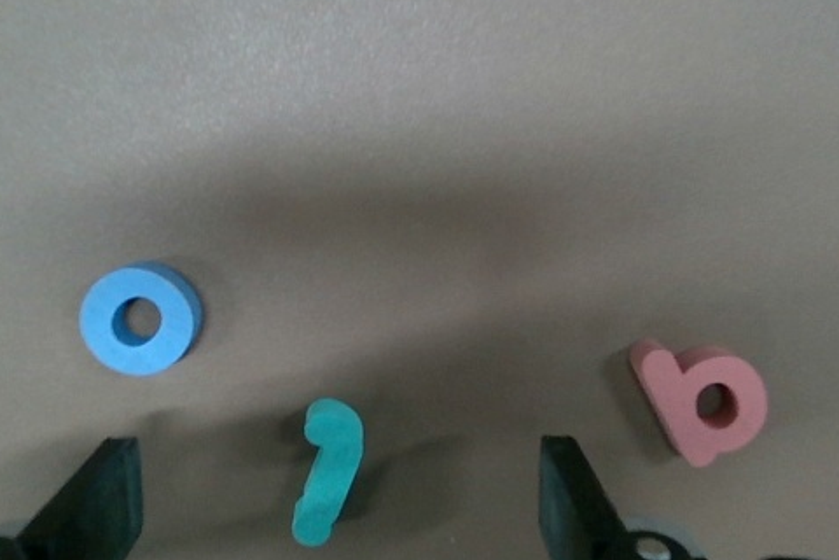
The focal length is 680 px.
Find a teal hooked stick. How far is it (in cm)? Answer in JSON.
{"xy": [327, 469], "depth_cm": 15.7}
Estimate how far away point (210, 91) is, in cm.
15.4
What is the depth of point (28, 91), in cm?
15.2
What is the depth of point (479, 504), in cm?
16.7
